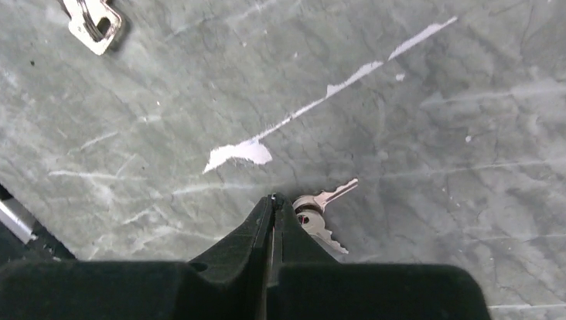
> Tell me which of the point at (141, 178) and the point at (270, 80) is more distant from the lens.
the point at (141, 178)
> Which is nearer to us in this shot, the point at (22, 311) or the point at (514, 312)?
the point at (22, 311)
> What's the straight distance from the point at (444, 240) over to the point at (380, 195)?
0.037 meters
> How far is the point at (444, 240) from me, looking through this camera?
0.148 meters
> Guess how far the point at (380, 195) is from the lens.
0.143 meters
